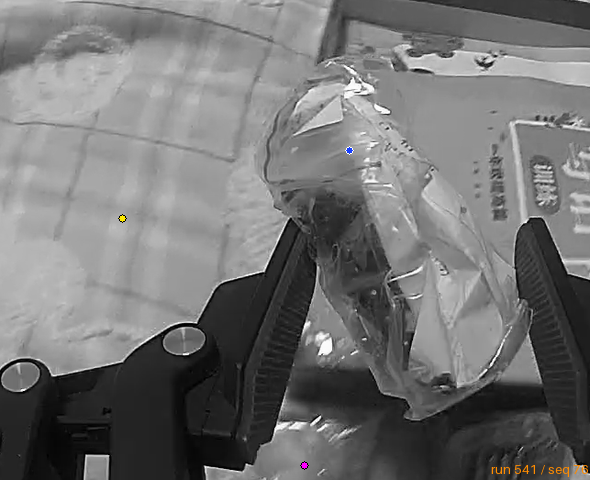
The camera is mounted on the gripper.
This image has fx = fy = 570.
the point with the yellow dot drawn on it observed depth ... 0.24 meters
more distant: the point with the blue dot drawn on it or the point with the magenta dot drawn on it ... The point with the magenta dot drawn on it
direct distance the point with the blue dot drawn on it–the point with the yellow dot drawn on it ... 0.16 meters
